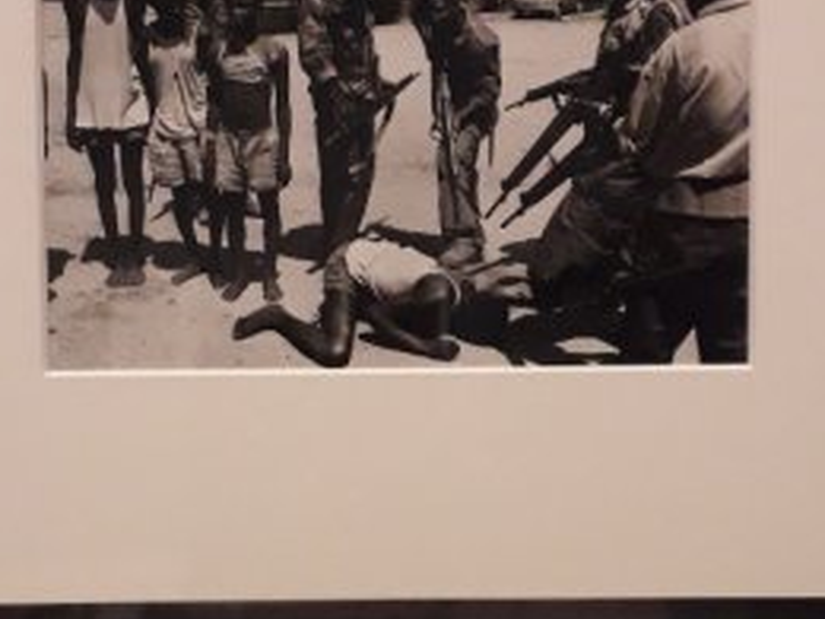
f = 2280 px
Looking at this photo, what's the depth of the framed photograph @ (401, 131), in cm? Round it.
~106 cm.
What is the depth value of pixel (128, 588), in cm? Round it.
~106 cm.
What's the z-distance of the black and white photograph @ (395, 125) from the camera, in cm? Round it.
~106 cm.
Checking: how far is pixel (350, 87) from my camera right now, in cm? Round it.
~106 cm.
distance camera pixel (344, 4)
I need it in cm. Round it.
~105 cm.
